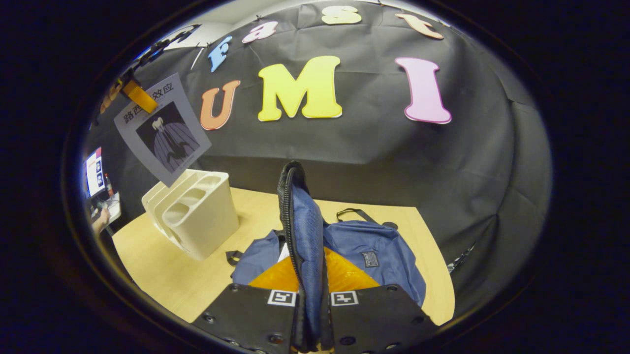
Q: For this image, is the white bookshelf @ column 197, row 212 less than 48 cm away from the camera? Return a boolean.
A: true
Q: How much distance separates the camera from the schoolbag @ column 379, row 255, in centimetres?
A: 29 cm
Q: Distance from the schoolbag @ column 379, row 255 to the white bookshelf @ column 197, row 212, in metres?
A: 0.42 m
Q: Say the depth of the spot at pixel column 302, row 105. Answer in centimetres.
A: 52 cm
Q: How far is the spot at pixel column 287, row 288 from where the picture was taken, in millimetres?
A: 72 mm
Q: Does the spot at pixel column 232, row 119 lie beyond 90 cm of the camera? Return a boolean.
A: false
